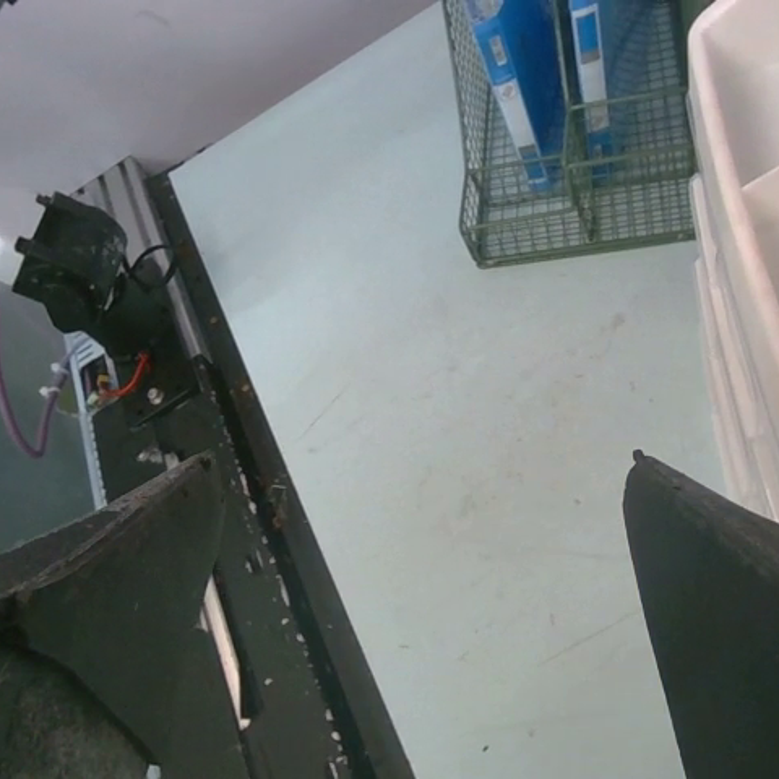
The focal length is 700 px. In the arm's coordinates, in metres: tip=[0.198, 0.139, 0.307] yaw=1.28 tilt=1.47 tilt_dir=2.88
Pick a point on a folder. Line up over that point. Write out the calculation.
Folder: pixel (502, 44)
Going straight down, the gripper lands at: (597, 693)
Error right in the image: about 0.007 m (as if seen from straight overhead; perspective puts the point's pixel left of the landing spot)
Error up in the image: about 0.387 m
Image right, in the arm's axes = (cos(yaw), sin(yaw)) = (cos(1.28), sin(1.28)) = (0.287, 0.958)
Image up, in the arm's axes = (-sin(yaw), cos(yaw)) = (-0.958, 0.287)
Move = error right * image right + error up * image up = 0.007 * (0.287, 0.958) + 0.387 * (-0.958, 0.287) = (-0.369, 0.118) m
Goal = tip + move = (0.198, 0.139) + (-0.369, 0.118) = (-0.171, 0.257) m
Length of the move = sqrt((-0.369)^2 + 0.118^2) = 0.387 m
Lined up before moving (within 0.02 m)? 0.387 >= 0.02, so no
